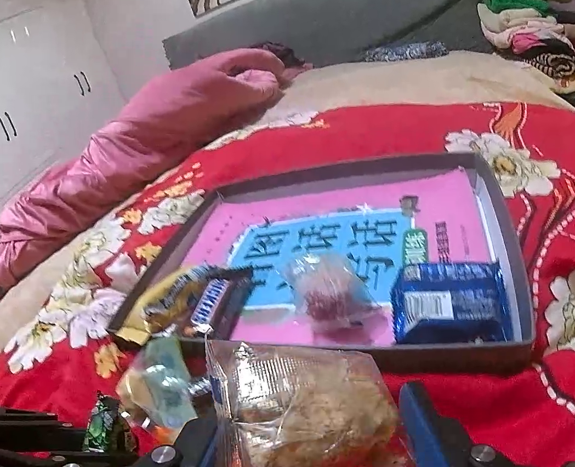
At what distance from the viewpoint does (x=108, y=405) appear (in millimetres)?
145

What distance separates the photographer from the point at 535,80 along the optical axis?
69.5 centimetres

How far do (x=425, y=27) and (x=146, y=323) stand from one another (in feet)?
6.639

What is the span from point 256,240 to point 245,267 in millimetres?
62

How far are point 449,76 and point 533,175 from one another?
76.0 cm

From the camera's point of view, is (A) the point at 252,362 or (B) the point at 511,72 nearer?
(A) the point at 252,362

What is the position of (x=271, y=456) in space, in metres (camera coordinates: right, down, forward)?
(-0.006, 0.058, 0.074)

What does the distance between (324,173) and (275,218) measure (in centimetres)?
7.2

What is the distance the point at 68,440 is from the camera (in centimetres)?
14.0

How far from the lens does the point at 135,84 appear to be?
2.490 metres

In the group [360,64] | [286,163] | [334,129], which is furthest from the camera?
[360,64]

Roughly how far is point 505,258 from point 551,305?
0.148ft

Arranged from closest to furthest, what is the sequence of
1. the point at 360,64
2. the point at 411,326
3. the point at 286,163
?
the point at 411,326, the point at 286,163, the point at 360,64

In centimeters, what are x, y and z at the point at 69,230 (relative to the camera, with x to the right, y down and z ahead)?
(-53.1, -3.5, 69.7)

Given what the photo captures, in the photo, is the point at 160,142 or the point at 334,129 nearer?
the point at 334,129

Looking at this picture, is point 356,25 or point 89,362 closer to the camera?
point 89,362

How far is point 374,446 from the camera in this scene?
0.083 m

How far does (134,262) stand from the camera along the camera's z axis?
35.5 cm

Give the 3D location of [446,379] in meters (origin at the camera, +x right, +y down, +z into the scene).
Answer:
(0.076, 0.067, 0.136)

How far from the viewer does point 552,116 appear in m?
0.412

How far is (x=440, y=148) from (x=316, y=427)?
398 mm

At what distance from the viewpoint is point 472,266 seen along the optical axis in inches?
6.98

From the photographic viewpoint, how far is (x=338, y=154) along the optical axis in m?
0.457
